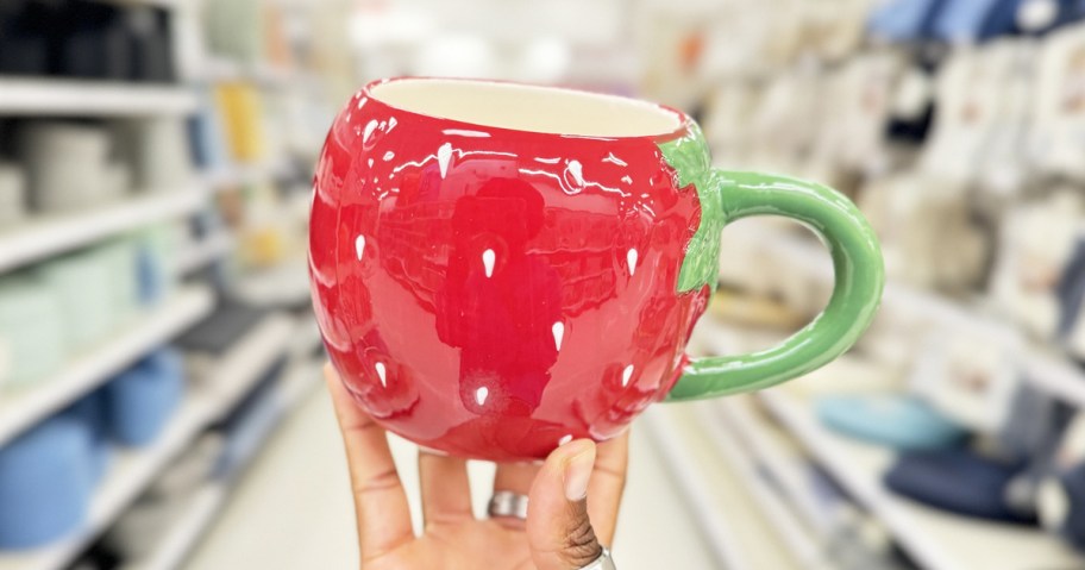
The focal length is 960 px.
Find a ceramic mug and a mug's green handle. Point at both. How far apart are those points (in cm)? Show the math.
Ceramic mug: pixel (543, 264), depth ≈ 21.7 cm
Mug's green handle: pixel (840, 305), depth ≈ 26.0 cm
Offset across the image ≈ 8.1 cm
Depth offset = 26.0 - 21.7 = 4.3 cm
Straight-line distance = √(offset across the image² + depth offset²) = √(8.1² + 4.3²) = 9.2 cm
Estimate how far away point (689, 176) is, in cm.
23.4
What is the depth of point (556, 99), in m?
0.278
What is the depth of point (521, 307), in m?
0.218
